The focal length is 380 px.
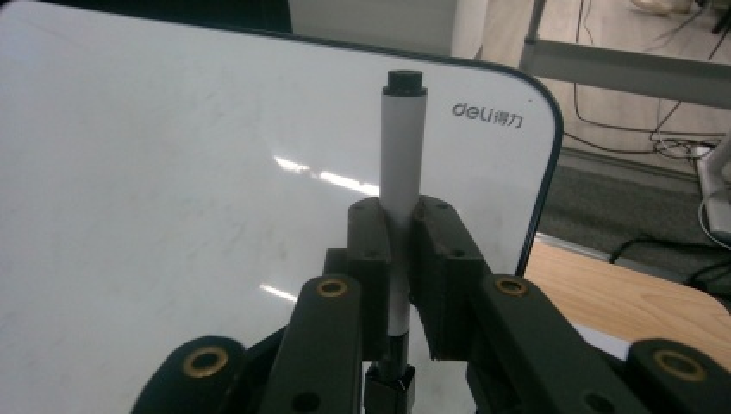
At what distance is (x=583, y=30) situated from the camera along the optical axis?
1.945 meters

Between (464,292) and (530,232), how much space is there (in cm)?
8.8

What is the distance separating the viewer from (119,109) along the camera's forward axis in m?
0.228

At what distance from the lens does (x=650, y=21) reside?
78.39 inches

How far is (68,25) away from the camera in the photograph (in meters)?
0.251

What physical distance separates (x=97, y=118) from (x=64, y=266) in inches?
3.67

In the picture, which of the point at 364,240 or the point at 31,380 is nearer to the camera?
the point at 364,240

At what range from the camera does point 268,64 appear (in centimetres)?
19.8

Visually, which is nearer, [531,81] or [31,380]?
[531,81]

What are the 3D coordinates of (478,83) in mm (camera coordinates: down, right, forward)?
(-53, 49, 162)

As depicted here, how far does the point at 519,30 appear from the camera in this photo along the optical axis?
2.399 meters

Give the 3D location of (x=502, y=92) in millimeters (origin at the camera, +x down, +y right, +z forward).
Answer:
(-48, 58, 158)

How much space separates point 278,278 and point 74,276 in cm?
13.7

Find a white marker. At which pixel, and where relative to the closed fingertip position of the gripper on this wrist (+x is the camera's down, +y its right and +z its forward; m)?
(400, 156), offset (-0.019, 0.000, -0.021)

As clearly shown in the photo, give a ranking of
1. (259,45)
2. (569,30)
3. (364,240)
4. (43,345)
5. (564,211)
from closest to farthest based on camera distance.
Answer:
(364,240)
(259,45)
(43,345)
(564,211)
(569,30)

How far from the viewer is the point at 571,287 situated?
0.352 meters

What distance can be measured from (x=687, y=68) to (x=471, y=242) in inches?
64.98

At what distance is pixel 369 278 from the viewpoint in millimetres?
77
